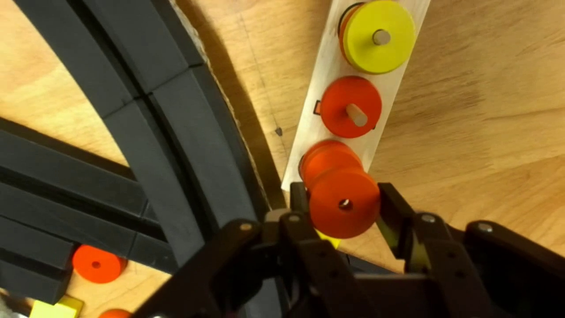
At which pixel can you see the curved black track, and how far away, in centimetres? (190, 115), 17.0 cm
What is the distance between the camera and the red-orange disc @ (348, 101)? about 19.2 cm
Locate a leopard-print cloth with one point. I can't spot any leopard-print cloth.
